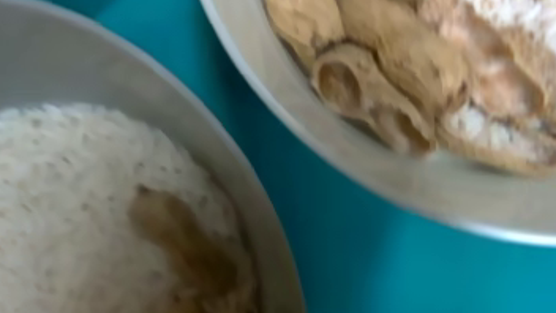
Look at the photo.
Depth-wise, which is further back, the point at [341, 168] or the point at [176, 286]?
point at [176, 286]
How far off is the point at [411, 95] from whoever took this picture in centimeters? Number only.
10.3
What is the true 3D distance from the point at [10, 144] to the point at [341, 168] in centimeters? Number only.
8.1
